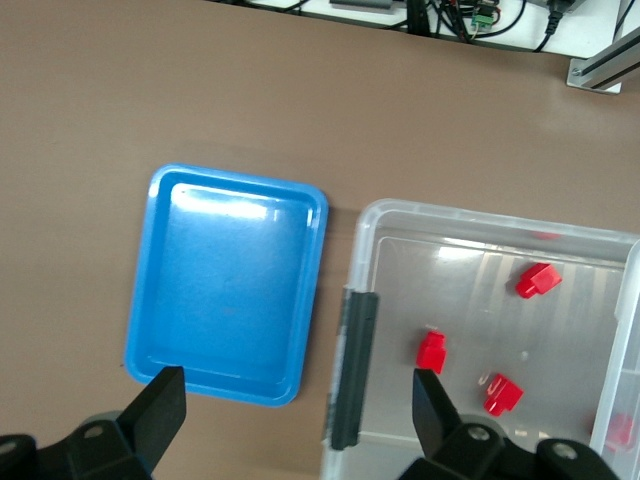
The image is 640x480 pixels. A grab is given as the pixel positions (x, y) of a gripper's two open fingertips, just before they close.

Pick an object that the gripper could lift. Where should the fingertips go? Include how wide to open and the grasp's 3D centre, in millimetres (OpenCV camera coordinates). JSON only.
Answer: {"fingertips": [[478, 413], [518, 376]], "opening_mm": 83, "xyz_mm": [266, 228, 582]}

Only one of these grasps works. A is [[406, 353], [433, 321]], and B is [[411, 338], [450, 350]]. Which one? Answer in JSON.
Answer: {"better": "B", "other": "slips"}

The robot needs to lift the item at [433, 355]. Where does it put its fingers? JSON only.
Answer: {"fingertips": [[432, 320], [432, 372]]}

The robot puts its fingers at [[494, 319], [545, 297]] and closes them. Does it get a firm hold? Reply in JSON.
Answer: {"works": false, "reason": "misses"}

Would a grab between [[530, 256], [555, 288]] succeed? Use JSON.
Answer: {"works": true}

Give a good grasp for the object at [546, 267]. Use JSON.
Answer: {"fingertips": [[518, 307], [542, 252]]}

